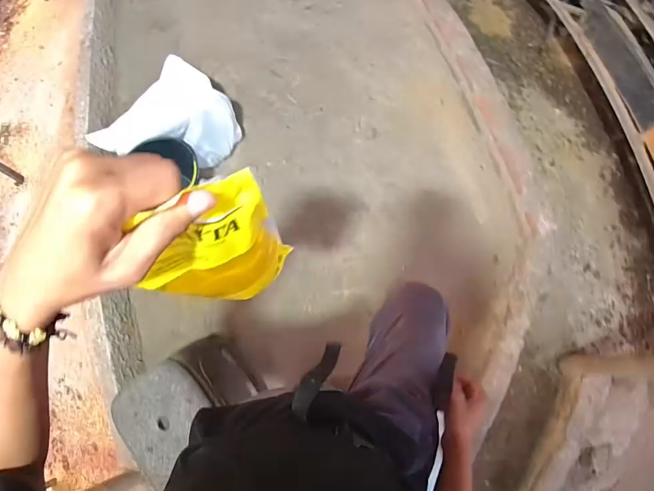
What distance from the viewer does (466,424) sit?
526 mm

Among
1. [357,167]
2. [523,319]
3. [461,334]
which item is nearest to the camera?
[523,319]

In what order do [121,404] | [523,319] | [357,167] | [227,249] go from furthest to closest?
[357,167], [523,319], [121,404], [227,249]

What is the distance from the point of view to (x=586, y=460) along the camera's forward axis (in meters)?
1.142

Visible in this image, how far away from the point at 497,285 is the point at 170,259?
4.504 ft

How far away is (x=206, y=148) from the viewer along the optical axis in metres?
1.361

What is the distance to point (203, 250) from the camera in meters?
0.264

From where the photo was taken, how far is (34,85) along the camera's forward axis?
5.361 ft

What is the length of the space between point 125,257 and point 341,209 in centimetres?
129.9

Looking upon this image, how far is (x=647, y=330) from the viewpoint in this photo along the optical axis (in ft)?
4.150

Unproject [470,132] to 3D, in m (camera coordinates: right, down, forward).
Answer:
(0.565, -0.450, 1.515)

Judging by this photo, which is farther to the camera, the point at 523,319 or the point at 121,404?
the point at 523,319

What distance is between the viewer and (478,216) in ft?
4.836

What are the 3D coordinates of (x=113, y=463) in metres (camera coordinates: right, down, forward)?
(-0.818, 0.821, 1.262)

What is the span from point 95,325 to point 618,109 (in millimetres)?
1990

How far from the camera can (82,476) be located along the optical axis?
1228 millimetres

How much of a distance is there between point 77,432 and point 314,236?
4.028 ft

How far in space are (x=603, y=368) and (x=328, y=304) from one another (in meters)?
1.082

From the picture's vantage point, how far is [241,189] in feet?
0.778

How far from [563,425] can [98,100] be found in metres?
2.213

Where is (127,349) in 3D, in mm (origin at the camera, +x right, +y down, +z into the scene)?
(-694, 353, 1285)

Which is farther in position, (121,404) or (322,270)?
(322,270)
